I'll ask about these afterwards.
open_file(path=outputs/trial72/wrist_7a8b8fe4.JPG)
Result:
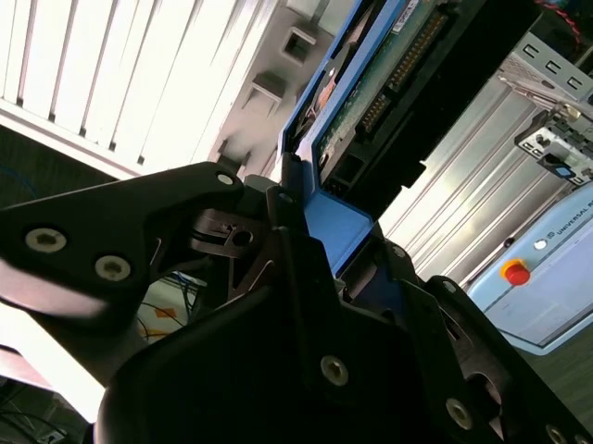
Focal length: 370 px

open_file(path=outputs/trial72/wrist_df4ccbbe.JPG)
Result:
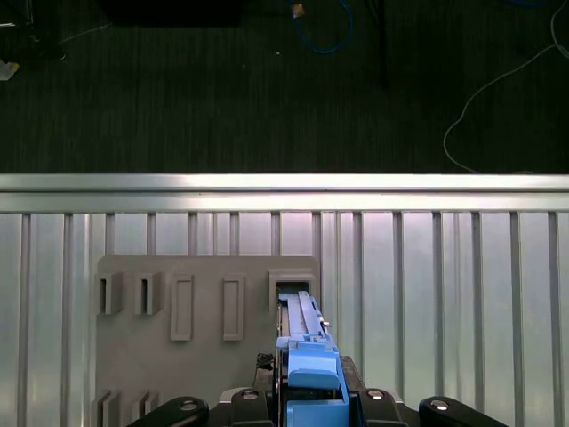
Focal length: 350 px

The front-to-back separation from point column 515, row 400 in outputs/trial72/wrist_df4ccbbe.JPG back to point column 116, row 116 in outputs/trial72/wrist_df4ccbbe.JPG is 79.0 centimetres.
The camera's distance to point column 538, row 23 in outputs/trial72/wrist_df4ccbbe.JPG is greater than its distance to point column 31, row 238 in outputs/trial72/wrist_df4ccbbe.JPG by 89.6 centimetres.
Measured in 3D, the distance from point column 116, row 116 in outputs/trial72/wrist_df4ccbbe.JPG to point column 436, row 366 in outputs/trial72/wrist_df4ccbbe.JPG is 115.5 centimetres.
